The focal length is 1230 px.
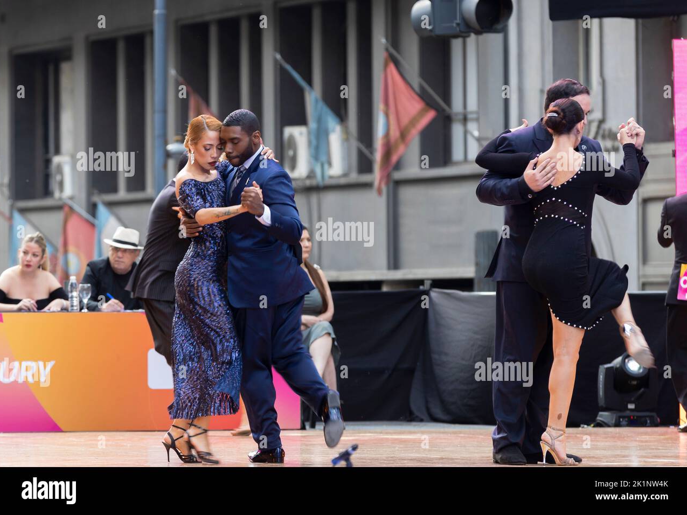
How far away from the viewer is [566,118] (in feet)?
21.5

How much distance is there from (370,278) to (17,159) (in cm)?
1098

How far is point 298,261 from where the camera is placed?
7.11 meters

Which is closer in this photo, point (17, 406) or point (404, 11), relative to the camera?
point (17, 406)

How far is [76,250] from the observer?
25.6 m

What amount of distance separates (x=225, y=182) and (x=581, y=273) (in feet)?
6.91

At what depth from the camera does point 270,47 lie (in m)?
23.2

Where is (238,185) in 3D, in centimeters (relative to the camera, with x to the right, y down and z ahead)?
(-60, -41, 702)

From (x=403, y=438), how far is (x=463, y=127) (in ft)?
40.7

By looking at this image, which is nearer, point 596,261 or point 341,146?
point 596,261

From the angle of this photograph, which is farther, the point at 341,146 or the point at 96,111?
the point at 96,111

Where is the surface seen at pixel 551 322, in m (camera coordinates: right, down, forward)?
(1.17, 0.37, 6.94)

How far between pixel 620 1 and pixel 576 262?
4.46 meters

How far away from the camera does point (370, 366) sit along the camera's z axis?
12.9m

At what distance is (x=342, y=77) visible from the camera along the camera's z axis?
2284 cm

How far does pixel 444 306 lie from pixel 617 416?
7.30 ft

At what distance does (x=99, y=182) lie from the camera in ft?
87.8

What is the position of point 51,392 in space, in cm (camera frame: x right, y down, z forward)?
(-256, 119, 1080)

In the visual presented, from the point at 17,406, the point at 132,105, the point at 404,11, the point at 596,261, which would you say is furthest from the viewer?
the point at 132,105

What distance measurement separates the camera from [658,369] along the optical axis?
1150cm

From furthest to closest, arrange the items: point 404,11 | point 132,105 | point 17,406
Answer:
point 132,105
point 404,11
point 17,406

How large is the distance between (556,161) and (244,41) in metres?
18.0

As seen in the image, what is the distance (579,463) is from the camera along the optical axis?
6.66 meters
